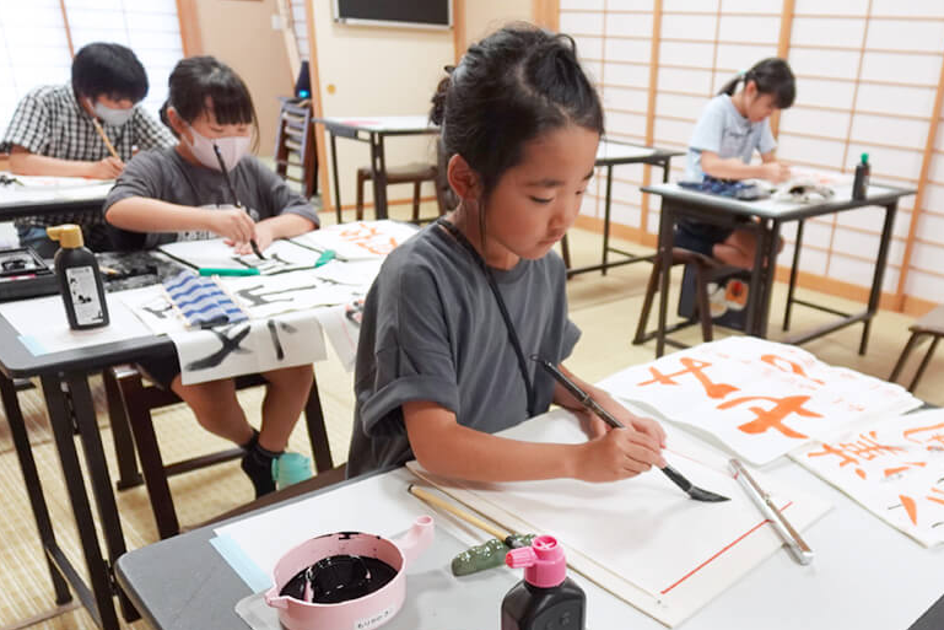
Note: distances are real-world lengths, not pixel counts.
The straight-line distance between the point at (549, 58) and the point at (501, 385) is 0.37 m.
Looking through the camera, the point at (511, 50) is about 0.84 m away.
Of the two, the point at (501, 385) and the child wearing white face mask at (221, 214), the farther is the child wearing white face mask at (221, 214).
